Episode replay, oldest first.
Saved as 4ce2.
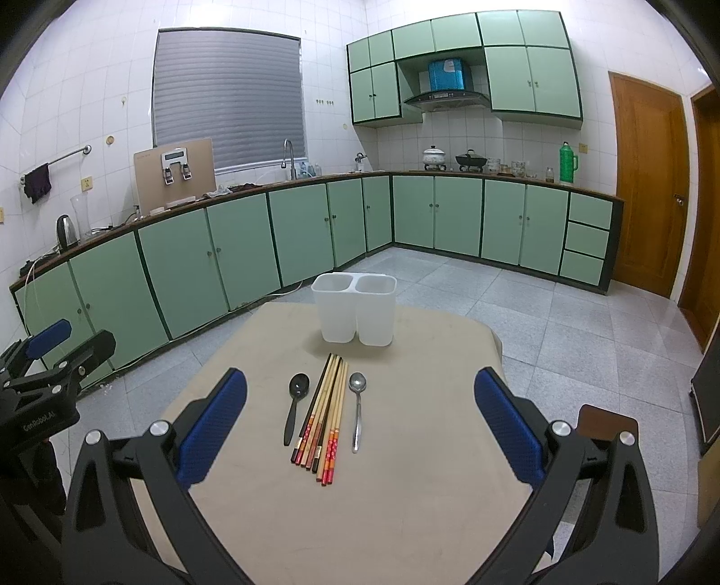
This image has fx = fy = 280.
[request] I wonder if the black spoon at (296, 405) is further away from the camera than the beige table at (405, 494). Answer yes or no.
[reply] yes
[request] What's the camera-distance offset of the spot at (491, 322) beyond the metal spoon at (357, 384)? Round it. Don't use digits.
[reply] one hundred two centimetres
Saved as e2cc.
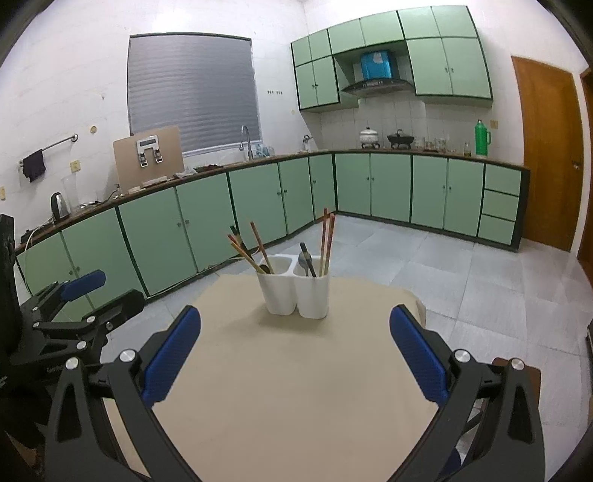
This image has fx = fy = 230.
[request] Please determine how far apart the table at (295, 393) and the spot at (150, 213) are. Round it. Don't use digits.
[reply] one hundred forty-six centimetres
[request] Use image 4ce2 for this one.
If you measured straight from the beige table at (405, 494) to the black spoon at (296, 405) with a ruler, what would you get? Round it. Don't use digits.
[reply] twenty-two centimetres
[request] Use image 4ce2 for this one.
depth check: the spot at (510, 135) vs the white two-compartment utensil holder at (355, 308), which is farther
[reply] the spot at (510, 135)
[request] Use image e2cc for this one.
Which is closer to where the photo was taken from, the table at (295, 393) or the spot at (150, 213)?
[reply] the table at (295, 393)
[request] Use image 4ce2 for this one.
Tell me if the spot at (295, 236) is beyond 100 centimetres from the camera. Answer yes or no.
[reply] yes
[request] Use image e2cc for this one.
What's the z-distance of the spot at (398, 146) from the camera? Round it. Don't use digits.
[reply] two hundred nineteen centimetres
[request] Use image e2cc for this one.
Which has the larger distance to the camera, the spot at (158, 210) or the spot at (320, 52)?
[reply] the spot at (320, 52)
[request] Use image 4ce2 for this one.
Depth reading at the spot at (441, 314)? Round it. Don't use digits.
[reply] sixty-two centimetres
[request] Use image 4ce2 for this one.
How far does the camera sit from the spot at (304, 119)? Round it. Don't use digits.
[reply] two hundred twenty-one centimetres
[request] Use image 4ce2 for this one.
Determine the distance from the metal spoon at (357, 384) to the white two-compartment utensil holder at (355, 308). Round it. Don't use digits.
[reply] fourteen centimetres
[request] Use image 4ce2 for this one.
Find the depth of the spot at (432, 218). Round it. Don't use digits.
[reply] two hundred forty-four centimetres
